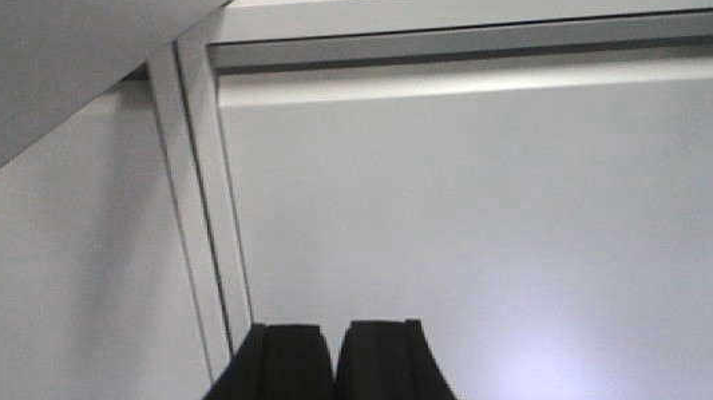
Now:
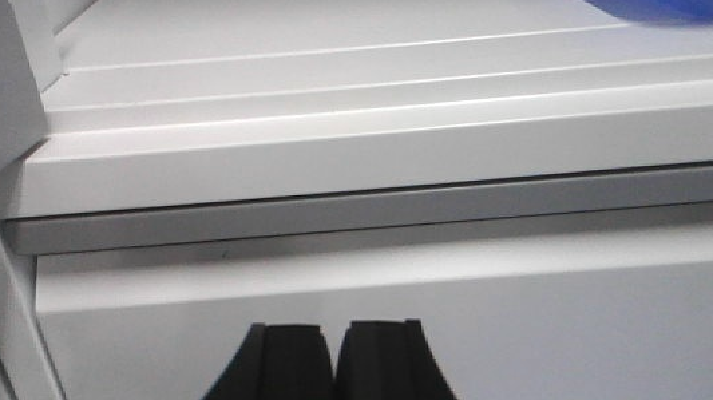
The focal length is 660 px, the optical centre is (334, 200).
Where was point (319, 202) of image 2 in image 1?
[387, 38]
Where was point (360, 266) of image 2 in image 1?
[410, 82]
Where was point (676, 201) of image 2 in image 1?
[601, 41]
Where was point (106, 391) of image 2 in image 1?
[254, 162]
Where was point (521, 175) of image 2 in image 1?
[506, 22]
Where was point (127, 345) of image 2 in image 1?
[270, 130]
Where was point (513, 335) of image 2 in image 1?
[502, 129]
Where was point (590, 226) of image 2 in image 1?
[550, 59]
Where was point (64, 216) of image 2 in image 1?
[241, 44]
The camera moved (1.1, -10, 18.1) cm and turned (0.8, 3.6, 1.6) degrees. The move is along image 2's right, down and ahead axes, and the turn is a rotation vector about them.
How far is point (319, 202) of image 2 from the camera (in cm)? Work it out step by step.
In image 1: (387, 38)
Lens distortion: small
Without the rotation = (387, 38) rotated by (-0.8, -3.6, -1.6) degrees = (341, 47)
Disparity in y = 47 − 202 = -155 px
Pixels from centre = 47 − 200 = -153 px
Depth = (focal length × move down − pixels from centre × move ahead) ÷ disparity = (660 × (-10) − (-153) × 18.1) ÷ (-155) = (-6600 − (-2769.3)) ÷ (-155) = -3830.7 ÷ (-155) = 24.7 cm
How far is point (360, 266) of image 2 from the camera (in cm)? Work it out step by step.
In image 1: (410, 82)
Lens distortion: small
Without the rotation = (410, 82) rotated by (-0.8, -3.6, -1.6) degrees = (365, 91)
Disparity in y = 91 − 266 = -175 px
Pixels from centre = 91 − 200 = -109 px
Depth = (focal length × move down − pixels from centre × move ahead) ÷ disparity = (660 × (-10) − (-109) × 18.1) ÷ (-175) = (-6600 − (-1972.9)) ÷ (-175) = -4627.1 ÷ (-175) = 26.4 cm
